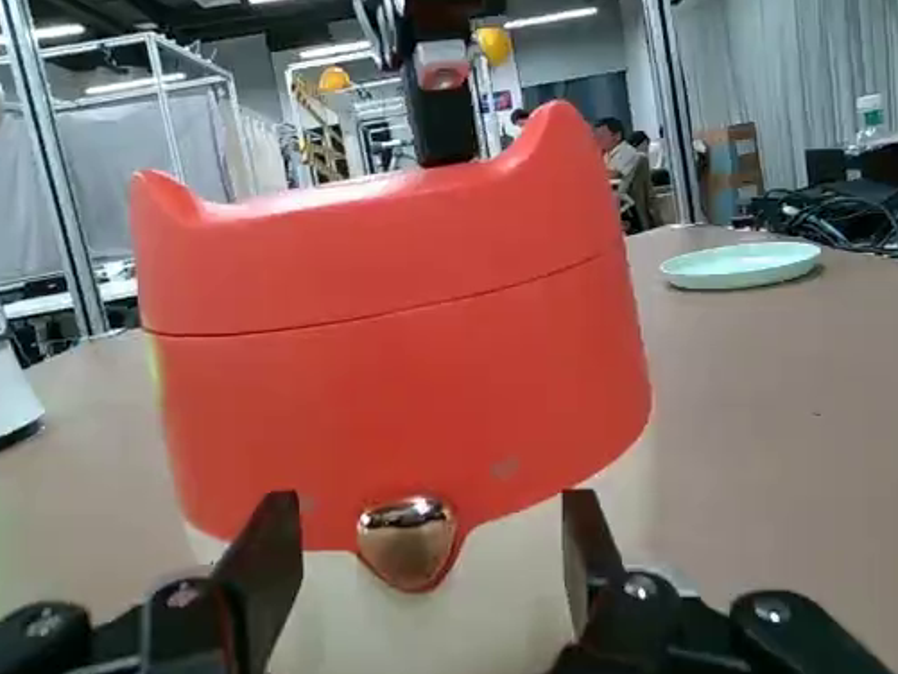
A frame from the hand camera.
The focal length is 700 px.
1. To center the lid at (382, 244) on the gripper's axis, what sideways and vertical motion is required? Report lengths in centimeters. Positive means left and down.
(1.5, -5.7)
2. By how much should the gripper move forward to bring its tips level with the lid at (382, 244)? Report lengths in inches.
1.2
